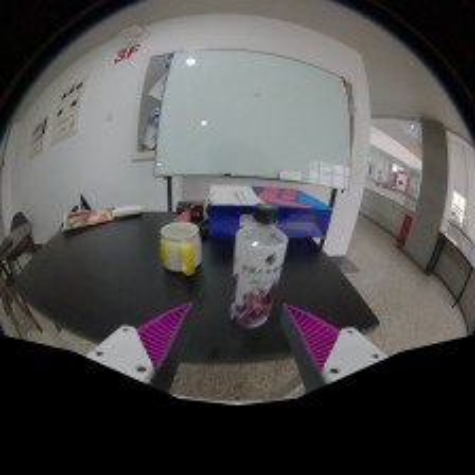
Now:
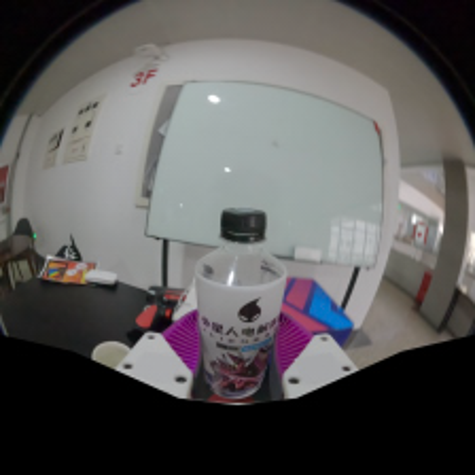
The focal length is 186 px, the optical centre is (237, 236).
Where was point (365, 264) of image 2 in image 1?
[341, 188]
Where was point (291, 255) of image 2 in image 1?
[277, 177]
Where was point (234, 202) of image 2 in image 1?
[228, 140]
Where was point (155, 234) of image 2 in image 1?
[163, 173]
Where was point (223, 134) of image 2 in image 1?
[214, 90]
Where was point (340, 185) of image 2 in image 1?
[312, 124]
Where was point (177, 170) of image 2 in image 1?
[177, 120]
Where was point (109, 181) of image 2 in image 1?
[102, 145]
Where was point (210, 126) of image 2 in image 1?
[203, 84]
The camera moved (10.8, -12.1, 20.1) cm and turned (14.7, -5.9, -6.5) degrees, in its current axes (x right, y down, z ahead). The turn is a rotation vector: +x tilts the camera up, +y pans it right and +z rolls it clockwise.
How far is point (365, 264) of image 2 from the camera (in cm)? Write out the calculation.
Match in image 1: (341, 188)
Lens distortion: too large to triangulate
Depth ≈ 82.5 cm
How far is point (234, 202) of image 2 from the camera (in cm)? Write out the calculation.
Match in image 1: (228, 140)
Lens distortion: too large to triangulate
Depth ≈ 80.1 cm
